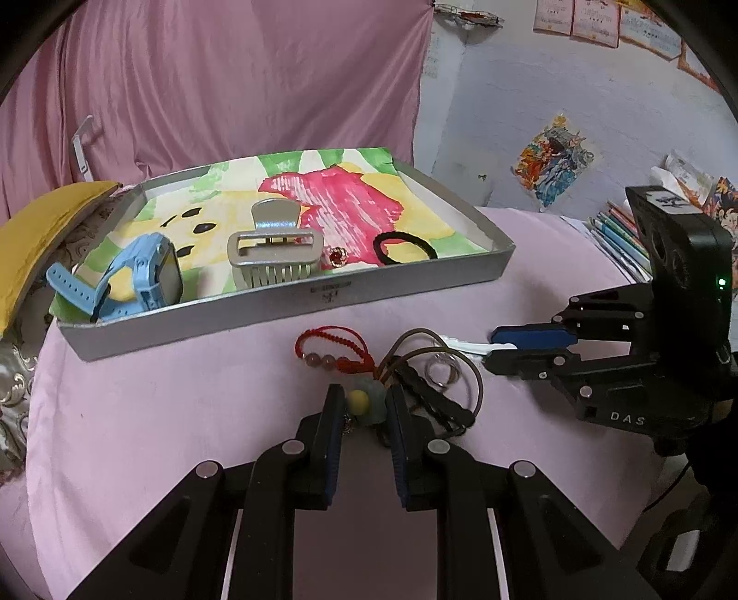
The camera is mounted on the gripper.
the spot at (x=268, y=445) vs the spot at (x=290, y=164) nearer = the spot at (x=268, y=445)
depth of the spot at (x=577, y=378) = 120 mm
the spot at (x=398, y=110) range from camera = 1198 mm
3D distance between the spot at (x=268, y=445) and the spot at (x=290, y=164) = 344 mm
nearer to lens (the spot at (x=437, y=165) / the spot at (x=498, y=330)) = the spot at (x=498, y=330)
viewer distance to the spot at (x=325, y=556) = 96 mm
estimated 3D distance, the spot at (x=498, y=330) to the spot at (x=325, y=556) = 175 mm
